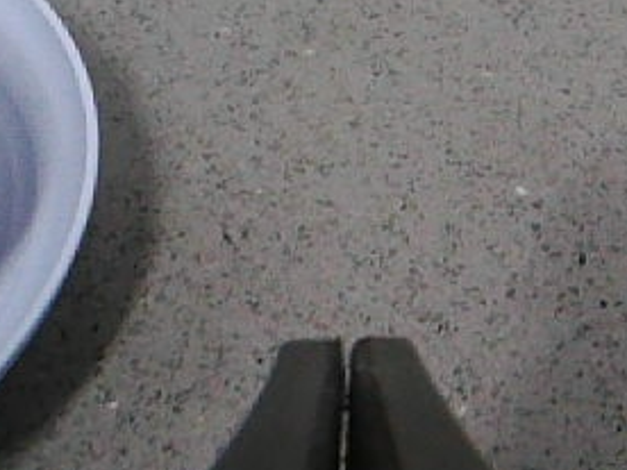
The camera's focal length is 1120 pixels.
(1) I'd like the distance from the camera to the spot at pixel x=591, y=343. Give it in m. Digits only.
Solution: 0.281
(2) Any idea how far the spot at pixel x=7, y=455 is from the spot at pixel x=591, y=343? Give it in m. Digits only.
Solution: 0.139
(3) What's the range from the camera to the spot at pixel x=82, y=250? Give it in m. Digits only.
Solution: 0.283
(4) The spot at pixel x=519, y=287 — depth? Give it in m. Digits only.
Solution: 0.290
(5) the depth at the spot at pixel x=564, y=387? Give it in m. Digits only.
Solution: 0.271
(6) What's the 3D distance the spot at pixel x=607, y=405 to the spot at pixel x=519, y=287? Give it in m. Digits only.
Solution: 0.037
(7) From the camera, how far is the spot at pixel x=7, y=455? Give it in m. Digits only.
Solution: 0.246
